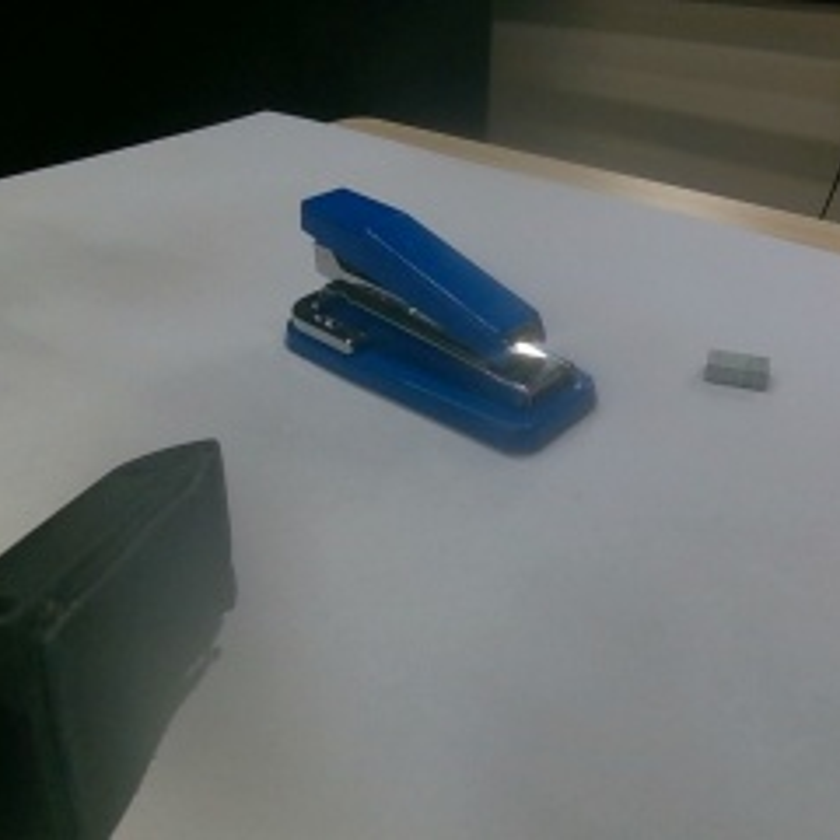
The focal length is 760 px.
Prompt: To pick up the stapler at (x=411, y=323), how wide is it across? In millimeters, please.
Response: Maybe 57 millimeters.

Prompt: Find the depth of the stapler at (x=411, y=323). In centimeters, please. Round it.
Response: Around 29 centimeters.

